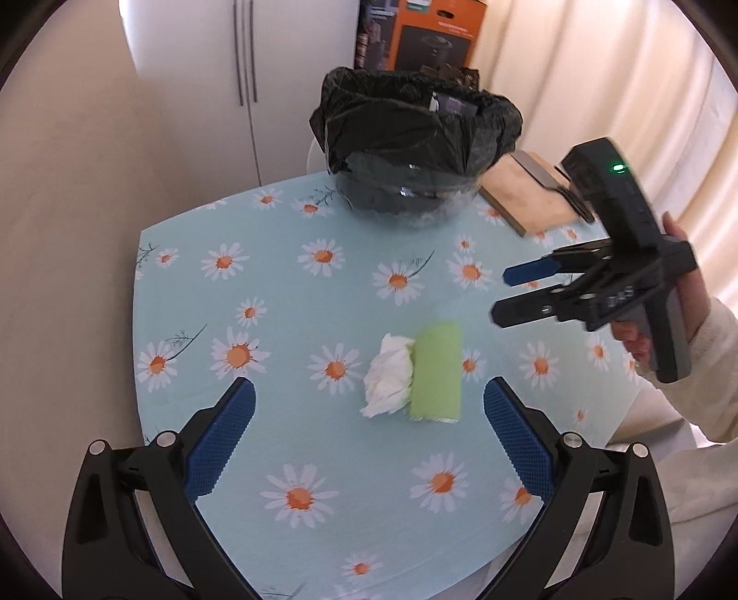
Prompt: Which is the more distant of the surface at (376, 118) and the surface at (549, 190)?
Response: The surface at (549, 190) is farther.

Prompt: Relative to the camera, is the surface at (255, 231) nearer than the surface at (485, 382)? Write 1 for yes and 0 for no.
Response: 0

Prompt: The surface at (548, 177) is how far from the surface at (485, 382)?
Response: Somewhere around 557 mm.

